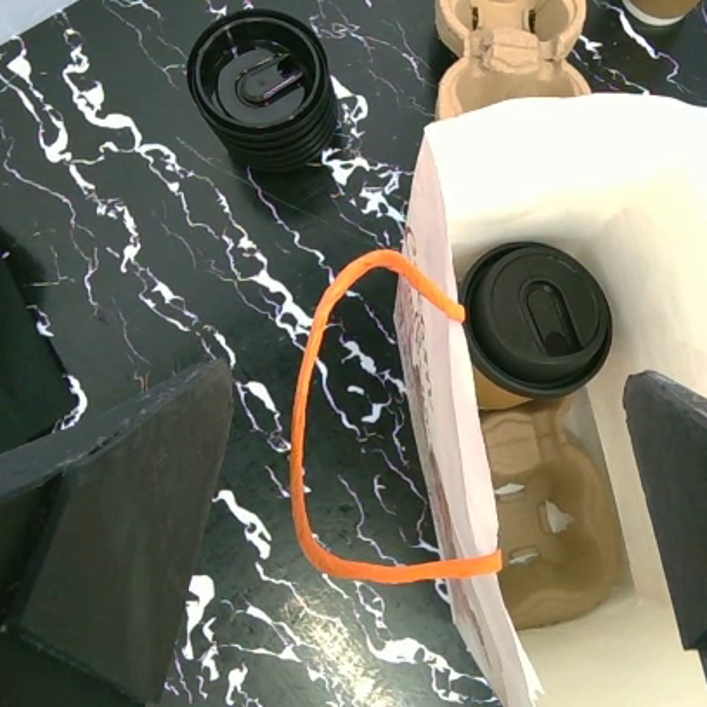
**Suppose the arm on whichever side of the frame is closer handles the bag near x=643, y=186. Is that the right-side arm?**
yes

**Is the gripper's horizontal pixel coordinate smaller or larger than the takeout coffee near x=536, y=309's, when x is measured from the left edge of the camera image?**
smaller

